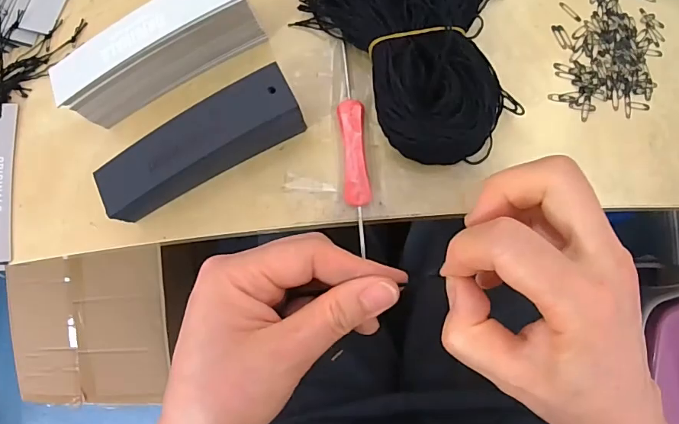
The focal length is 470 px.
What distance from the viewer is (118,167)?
0.253 m

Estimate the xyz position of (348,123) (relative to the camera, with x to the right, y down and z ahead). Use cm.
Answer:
(0.5, -5.3, 27.9)

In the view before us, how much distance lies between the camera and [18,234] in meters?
0.296

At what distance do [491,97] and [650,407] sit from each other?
18.1cm

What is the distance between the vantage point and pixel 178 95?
29.3 centimetres

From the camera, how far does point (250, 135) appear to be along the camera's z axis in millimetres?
257

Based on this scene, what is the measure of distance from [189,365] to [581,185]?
0.176 metres

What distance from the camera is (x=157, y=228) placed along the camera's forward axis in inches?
11.31

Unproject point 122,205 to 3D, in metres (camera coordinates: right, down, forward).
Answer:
(-0.125, -0.007, 0.251)

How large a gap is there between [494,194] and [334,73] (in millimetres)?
144

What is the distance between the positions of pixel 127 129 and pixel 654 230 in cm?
104.1

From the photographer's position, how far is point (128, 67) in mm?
254

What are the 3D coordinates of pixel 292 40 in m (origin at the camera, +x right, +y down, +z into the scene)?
(-0.031, -0.114, 0.295)

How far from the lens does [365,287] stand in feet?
0.648

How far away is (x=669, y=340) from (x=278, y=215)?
0.547 m

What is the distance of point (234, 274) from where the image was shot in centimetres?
19.4

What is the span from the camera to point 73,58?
246 mm
